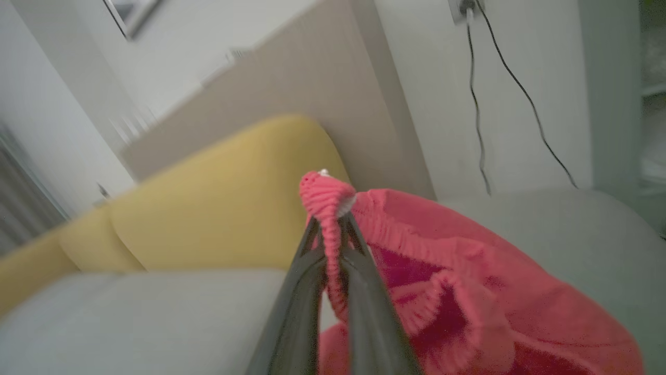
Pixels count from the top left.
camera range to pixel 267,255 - 29.9in.
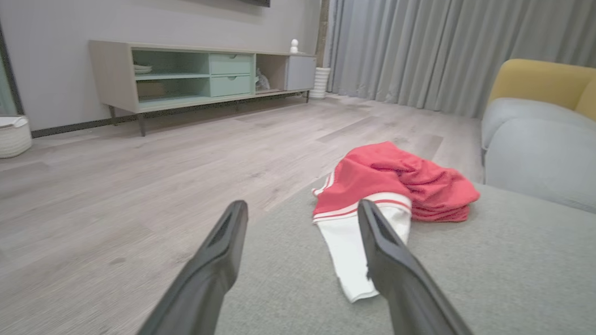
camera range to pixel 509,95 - 95.2in.
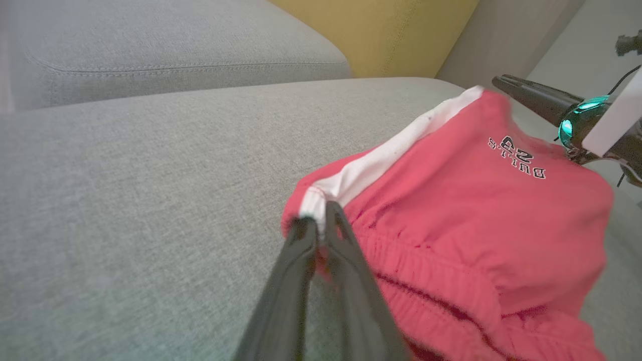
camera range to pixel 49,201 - 4.3in.
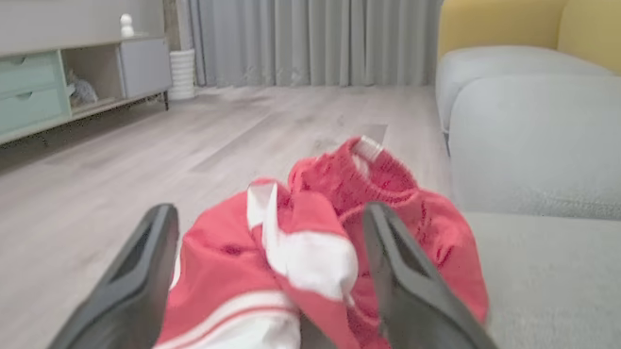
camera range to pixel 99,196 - 63.7in.
